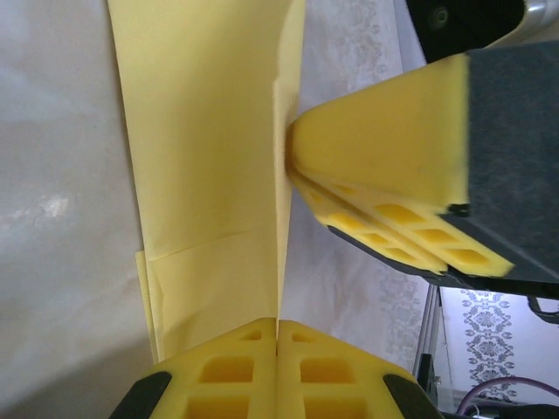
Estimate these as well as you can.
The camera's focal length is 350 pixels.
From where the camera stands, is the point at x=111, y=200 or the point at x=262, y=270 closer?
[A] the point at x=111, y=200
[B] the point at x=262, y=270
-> A
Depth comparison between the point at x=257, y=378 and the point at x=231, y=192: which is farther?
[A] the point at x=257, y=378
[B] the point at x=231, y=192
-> B
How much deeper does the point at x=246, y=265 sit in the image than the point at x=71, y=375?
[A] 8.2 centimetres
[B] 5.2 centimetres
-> B
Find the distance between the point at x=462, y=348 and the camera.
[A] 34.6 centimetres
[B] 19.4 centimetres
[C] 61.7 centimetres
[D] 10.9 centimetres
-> C
